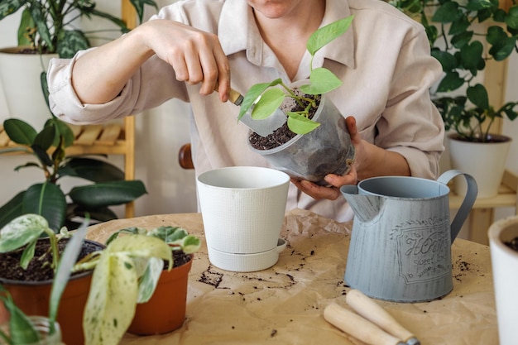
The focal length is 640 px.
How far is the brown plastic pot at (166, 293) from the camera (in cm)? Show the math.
Opposite edges: (190, 258), (164, 333)
Real span ≈ 9.3 cm
Span in pixels = sqrt((190 - 164)^2 + (333 - 258)^2) = 79 px
Depth = focal length * real span / span in pixels = 640 * 9.3 / 79 = 75.3 cm
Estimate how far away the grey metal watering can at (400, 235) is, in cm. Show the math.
Opposite edges: (340, 191), (477, 191)
Real span ≈ 17.7 cm
Span in pixels = 477 - 340 = 137 px
Depth = focal length * real span / span in pixels = 640 * 17.7 / 137 = 82.7 cm
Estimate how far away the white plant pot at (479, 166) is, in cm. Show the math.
Opposite edges: (489, 134), (489, 197)
Real span ≈ 18.1 cm
Span in pixels = 197 - 134 = 63 px
Depth = focal length * real span / span in pixels = 640 * 18.1 / 63 = 183.9 cm
